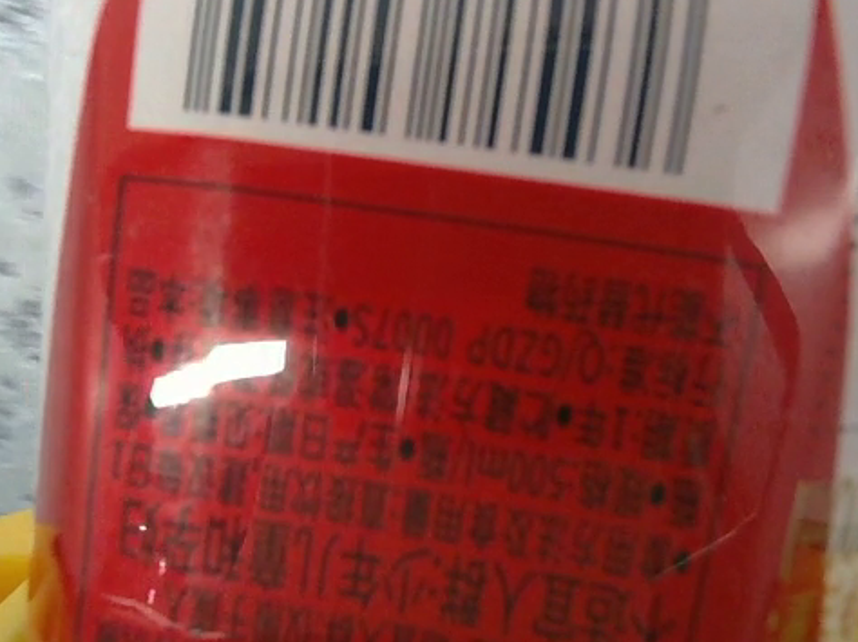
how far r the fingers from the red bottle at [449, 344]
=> 50 millimetres
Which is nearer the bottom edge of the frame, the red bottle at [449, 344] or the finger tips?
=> the finger tips
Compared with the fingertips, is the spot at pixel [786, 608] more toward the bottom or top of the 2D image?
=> bottom
